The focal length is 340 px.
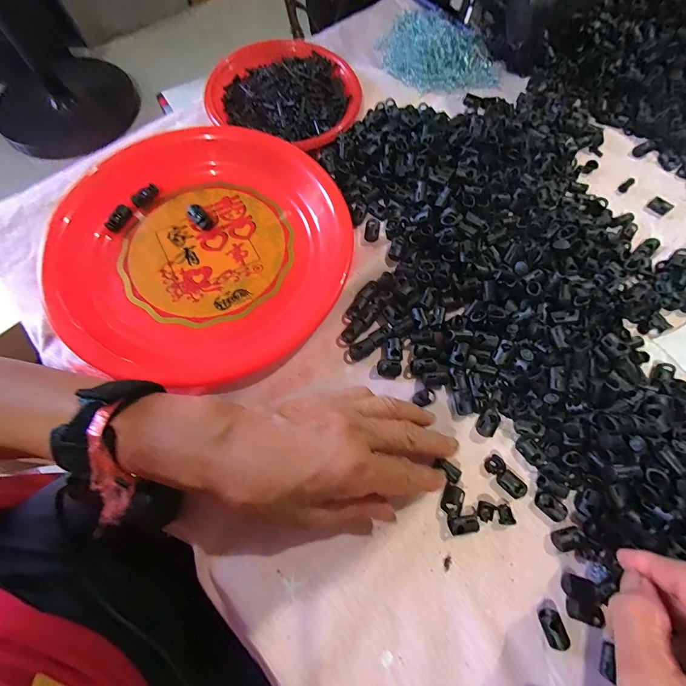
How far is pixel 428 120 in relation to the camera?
0.350 m

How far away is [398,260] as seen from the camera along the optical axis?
0.319 metres

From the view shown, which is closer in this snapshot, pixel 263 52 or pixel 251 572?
pixel 251 572

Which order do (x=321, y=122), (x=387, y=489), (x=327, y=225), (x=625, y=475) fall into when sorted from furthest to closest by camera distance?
(x=321, y=122)
(x=327, y=225)
(x=625, y=475)
(x=387, y=489)

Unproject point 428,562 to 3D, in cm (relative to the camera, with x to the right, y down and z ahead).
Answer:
(6.0, 15.5, 24.0)

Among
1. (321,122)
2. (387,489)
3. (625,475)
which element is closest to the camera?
(387,489)

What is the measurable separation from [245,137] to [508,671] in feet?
1.587

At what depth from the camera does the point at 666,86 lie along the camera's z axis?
1.211ft

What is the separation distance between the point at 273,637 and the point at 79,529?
0.169m

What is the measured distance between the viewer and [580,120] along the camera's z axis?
377 millimetres

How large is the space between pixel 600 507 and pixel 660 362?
142 millimetres

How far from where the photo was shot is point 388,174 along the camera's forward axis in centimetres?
33.5

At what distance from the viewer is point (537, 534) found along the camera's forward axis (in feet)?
0.815

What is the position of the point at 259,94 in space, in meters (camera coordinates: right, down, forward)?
(-0.091, -0.269, 0.368)

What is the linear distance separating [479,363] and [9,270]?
0.418 m

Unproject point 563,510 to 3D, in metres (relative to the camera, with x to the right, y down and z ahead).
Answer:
(0.160, 0.122, 0.247)

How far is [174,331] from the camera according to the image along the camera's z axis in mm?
290

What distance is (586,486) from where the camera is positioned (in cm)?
25.4

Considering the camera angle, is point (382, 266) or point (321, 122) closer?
point (382, 266)

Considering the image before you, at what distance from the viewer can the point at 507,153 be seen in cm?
33.9

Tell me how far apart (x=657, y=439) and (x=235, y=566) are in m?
0.308

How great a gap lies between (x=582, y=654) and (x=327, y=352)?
0.270m

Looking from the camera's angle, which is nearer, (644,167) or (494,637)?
(494,637)
